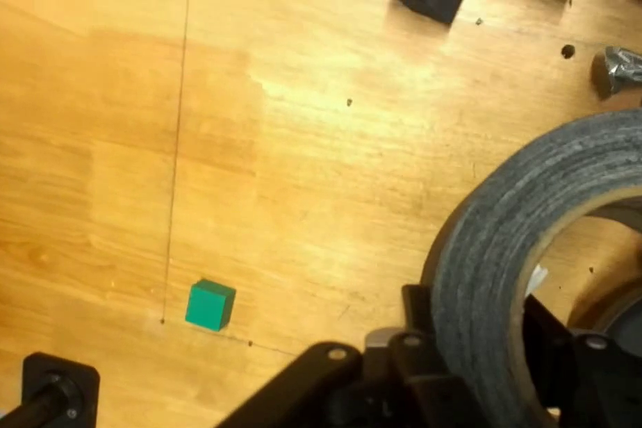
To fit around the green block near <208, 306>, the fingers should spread 3.7 centimeters.
